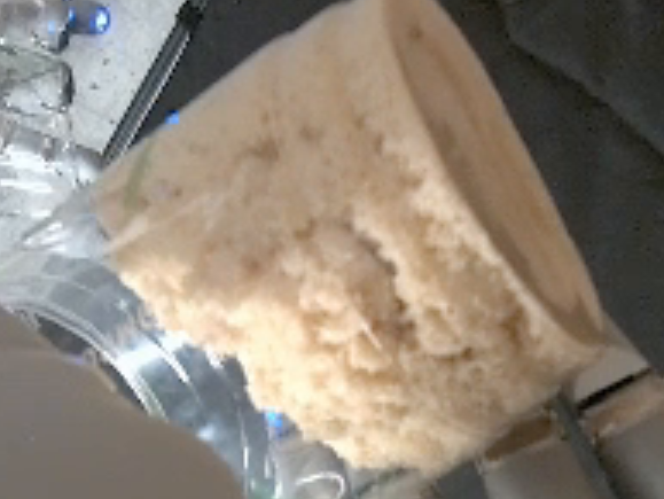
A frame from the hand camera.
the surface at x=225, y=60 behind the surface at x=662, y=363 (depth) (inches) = 15.7
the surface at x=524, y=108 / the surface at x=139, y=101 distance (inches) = 21.4
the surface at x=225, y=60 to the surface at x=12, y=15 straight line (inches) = 22.4
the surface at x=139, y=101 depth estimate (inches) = 39.3
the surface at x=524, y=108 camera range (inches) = 24.8
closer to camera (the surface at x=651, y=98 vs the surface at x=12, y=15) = surface at x=12, y=15
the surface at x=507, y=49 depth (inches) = 25.8
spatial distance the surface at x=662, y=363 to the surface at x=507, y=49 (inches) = 10.7
